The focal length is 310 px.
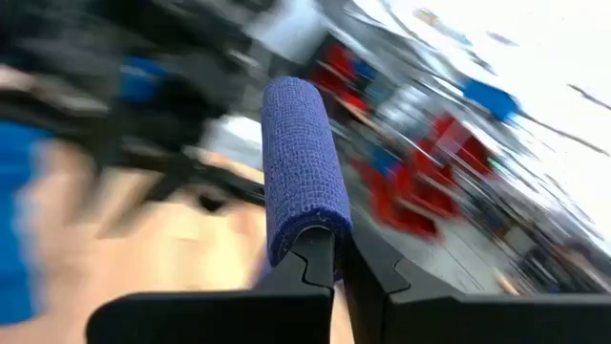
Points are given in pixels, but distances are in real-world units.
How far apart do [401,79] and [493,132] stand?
1.484 meters

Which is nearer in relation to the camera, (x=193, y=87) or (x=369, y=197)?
(x=193, y=87)

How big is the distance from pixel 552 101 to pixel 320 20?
3.051 meters

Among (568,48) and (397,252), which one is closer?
(397,252)

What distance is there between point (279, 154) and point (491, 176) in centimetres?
370.8

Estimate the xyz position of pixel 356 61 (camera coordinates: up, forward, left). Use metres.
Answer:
(1.610, 4.448, -0.715)

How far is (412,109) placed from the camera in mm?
3431

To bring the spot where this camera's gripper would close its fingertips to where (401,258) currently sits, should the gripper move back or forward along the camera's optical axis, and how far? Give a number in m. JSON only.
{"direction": "back", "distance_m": 0.037}

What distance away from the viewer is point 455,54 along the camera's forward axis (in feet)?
12.857

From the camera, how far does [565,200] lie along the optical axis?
3.368 metres

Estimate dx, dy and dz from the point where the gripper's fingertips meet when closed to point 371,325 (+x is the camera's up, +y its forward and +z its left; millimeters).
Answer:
(-14, -43, -3)

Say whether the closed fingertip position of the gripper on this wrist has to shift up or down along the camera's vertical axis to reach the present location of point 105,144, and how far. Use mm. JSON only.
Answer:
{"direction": "up", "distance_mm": 39}

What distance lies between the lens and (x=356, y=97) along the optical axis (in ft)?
14.755

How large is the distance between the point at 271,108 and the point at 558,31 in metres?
4.436

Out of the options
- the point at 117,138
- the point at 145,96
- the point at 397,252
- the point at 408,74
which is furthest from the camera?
the point at 408,74

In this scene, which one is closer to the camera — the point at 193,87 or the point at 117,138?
the point at 117,138

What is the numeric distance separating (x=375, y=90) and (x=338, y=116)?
2.362 feet

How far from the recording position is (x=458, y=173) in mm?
3283

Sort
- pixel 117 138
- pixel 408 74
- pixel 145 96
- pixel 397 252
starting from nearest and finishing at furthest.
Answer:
1. pixel 397 252
2. pixel 117 138
3. pixel 145 96
4. pixel 408 74

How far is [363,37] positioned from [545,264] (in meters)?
3.594

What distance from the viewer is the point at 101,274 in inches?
14.68

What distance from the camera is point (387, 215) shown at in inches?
124.80

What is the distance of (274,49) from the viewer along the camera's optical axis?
4519 mm

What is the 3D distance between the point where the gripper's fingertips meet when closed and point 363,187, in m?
3.539

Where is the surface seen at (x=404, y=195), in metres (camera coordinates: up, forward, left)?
(-0.226, 3.146, -0.992)

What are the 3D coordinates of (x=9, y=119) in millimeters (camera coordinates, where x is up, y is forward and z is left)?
(82, 472, 461)

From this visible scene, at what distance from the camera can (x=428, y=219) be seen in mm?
3558
